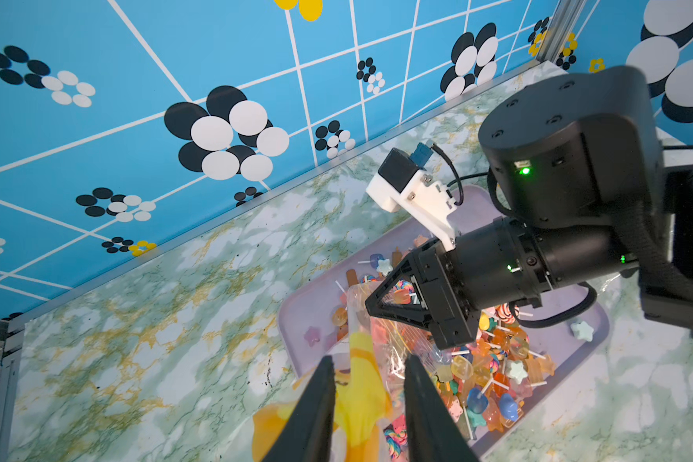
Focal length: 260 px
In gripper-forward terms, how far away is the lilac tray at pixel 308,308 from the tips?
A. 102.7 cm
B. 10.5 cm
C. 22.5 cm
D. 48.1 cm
C. 22.5 cm
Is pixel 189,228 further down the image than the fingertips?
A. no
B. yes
A. no
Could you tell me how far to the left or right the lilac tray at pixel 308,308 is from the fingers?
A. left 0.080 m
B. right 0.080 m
A. left 0.080 m
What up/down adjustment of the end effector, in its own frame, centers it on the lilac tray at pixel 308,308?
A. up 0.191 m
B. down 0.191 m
B. down 0.191 m
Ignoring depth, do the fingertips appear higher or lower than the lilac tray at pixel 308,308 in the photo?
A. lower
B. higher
A. lower
